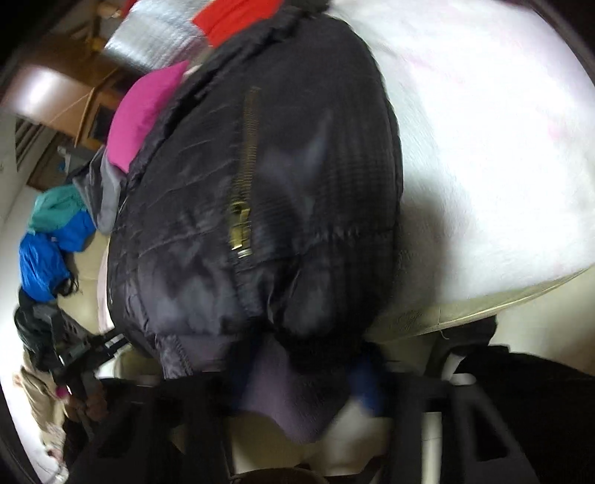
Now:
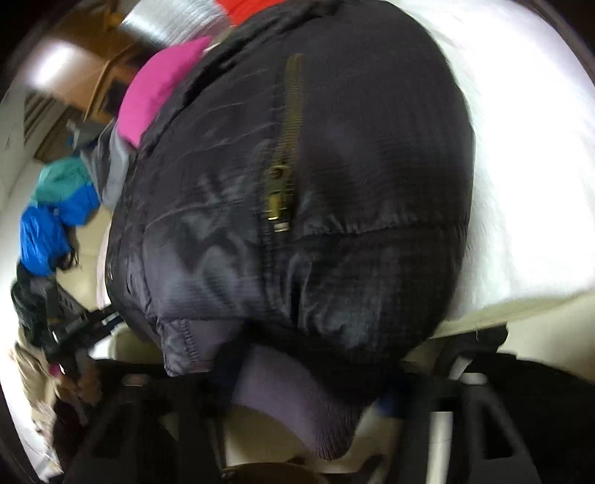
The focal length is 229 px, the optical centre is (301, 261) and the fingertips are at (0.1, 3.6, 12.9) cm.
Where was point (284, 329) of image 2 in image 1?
[259, 339]
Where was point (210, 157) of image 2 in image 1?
[186, 193]
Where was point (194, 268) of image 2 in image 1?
[180, 291]
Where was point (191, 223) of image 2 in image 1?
[175, 252]
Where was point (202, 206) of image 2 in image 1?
[183, 237]
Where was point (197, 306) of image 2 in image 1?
[185, 323]
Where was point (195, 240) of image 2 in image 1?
[179, 267]
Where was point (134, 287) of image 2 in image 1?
[132, 309]
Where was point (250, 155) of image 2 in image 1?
[216, 191]
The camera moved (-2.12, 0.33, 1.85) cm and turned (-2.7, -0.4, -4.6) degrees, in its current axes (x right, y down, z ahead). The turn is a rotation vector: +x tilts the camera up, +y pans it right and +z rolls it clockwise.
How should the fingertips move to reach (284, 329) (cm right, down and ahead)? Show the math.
Same point in image 1: (259, 339)
Lens distortion: too large to triangulate
Depth ≈ 10.1 cm
Right of the camera = (x - centre x) * depth / focal length = (284 - 301) * 10.1 / 229 = -0.7 cm
Down from the camera = (y - centre y) * depth / focal length = (329 - 261) * 10.1 / 229 = 3.0 cm
From the fingertips = (right, down, depth) - fingertips = (-0.7, 3.0, 10.1) - (0.1, 3.6, 12.9) = (-0.8, -0.6, -2.8) cm
Would the fingertips close on that exact spot? maybe
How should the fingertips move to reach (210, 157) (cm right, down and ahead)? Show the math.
Same point in image 1: (186, 193)
Lens distortion: too large to triangulate
Depth ≈ 13.1 cm
Right of the camera ≈ -6.1 cm
Down from the camera ≈ -6.9 cm
From the fingertips = (right, down, depth) - fingertips = (-6.1, -6.9, 13.1) - (0.1, 3.6, 12.9) = (-6.2, -10.5, 0.2) cm
Would the fingertips close on that exact spot? no
